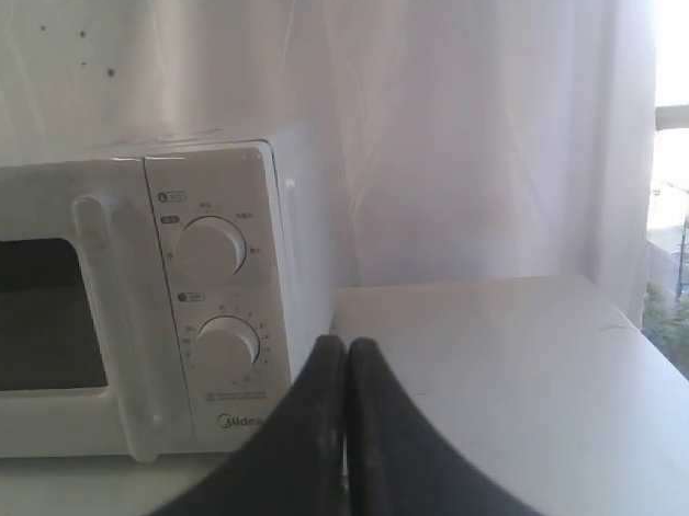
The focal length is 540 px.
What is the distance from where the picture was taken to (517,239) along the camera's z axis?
2.617 feet

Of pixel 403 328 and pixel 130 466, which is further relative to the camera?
pixel 403 328

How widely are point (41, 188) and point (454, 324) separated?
0.478m

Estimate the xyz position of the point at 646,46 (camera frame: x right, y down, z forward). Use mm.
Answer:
(380, -267, 676)

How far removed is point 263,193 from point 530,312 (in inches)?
17.73

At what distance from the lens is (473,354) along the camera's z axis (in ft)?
1.976

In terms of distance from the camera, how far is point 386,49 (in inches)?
28.11

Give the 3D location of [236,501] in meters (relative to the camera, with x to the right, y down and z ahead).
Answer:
(-0.012, 0.027, 0.062)

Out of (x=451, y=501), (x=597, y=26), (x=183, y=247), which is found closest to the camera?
(x=451, y=501)

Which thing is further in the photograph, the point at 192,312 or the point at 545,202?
the point at 545,202

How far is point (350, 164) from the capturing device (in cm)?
78.2

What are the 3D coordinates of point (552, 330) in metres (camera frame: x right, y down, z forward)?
(0.244, 0.085, 0.642)

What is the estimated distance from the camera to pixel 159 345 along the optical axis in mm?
412

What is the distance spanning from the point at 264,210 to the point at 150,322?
0.407 ft

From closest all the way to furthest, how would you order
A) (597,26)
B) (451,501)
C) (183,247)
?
1. (451,501)
2. (183,247)
3. (597,26)

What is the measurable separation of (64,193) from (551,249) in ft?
2.142

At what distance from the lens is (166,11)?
2.355 ft

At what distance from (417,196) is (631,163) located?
290 millimetres

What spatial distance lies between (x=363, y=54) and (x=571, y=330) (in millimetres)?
438

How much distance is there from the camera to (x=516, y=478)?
0.420 metres

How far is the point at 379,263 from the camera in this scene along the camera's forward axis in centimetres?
83.2

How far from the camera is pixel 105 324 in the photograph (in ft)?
1.324

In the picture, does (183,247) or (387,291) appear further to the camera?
(387,291)
